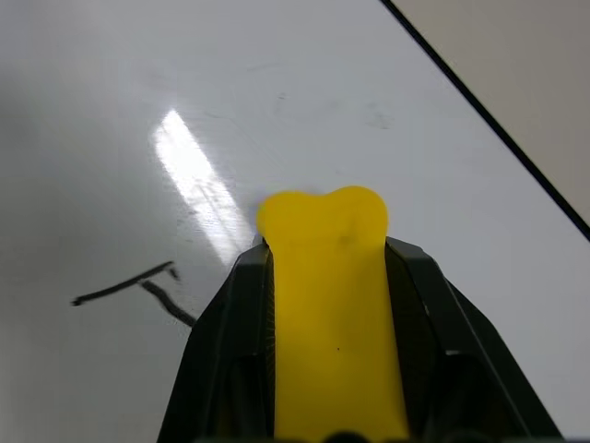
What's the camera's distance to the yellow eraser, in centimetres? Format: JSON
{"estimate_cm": 8.4}
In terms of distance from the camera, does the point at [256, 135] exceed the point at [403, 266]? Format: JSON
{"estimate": true}
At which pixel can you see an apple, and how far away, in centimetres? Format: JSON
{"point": null, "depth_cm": null}
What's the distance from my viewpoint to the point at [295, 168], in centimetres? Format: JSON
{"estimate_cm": 12.3}
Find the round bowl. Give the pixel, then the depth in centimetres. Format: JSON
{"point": null, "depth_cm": null}
